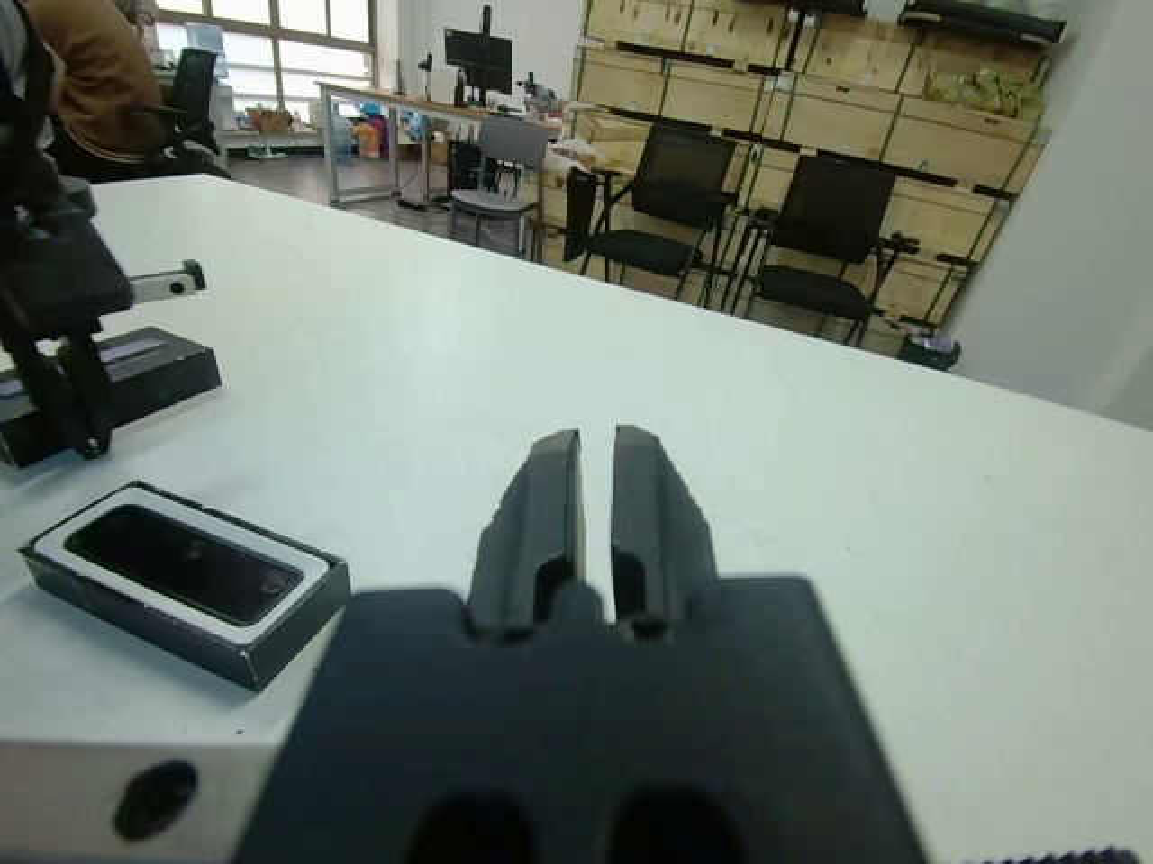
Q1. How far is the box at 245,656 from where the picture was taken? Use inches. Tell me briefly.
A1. The distance between the lens and the box at 245,656 is 7.0 in.

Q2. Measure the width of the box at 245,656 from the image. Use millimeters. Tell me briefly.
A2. The true width of the box at 245,656 is 56 mm.

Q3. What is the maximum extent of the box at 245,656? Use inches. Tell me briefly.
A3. In real life, the box at 245,656 is about 4.3 in long.

